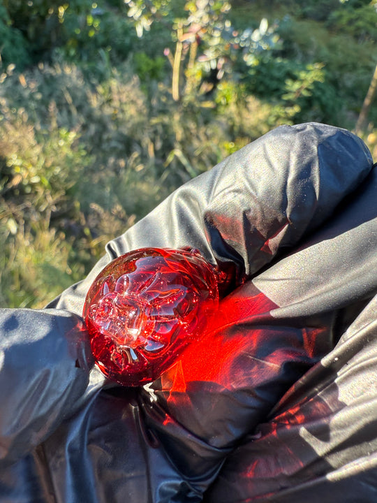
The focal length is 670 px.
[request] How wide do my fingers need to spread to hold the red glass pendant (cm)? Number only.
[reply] 2.4
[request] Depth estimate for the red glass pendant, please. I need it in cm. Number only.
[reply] 10.5
